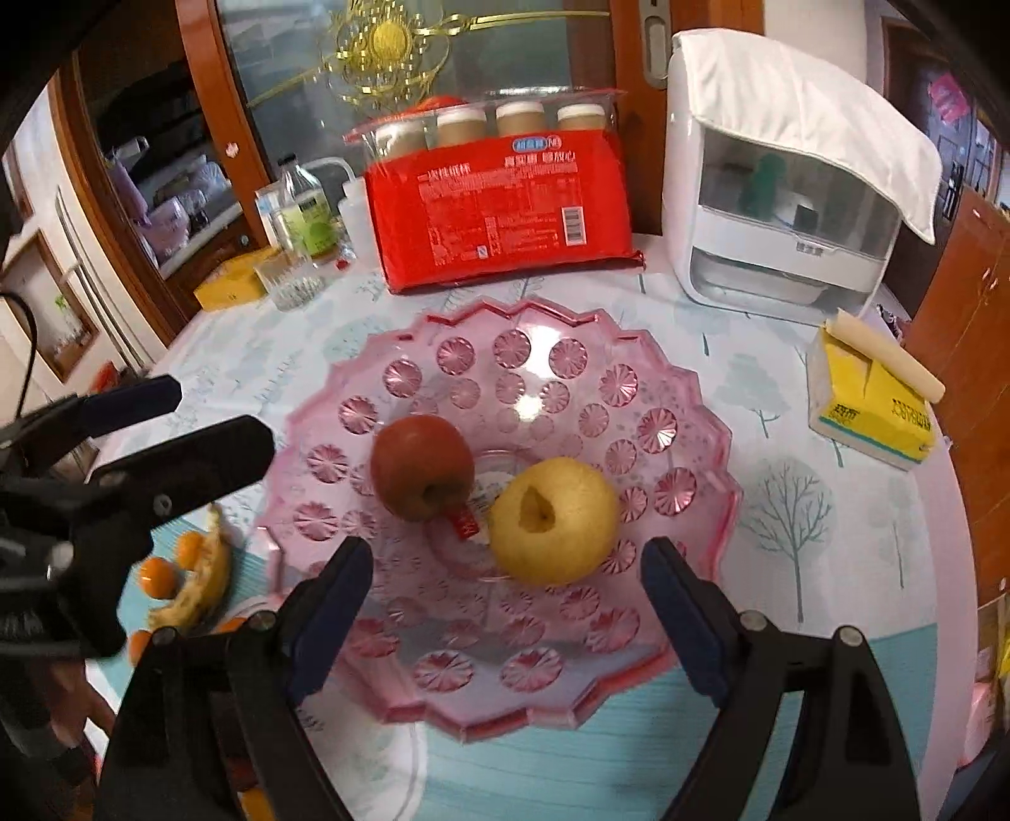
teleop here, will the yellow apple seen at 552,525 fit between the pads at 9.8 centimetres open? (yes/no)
Yes
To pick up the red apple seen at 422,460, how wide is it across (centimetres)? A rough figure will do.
6
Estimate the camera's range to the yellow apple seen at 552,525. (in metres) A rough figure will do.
0.18
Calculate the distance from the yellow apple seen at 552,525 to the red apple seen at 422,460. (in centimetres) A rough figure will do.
8
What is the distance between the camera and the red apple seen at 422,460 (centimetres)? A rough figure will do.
22
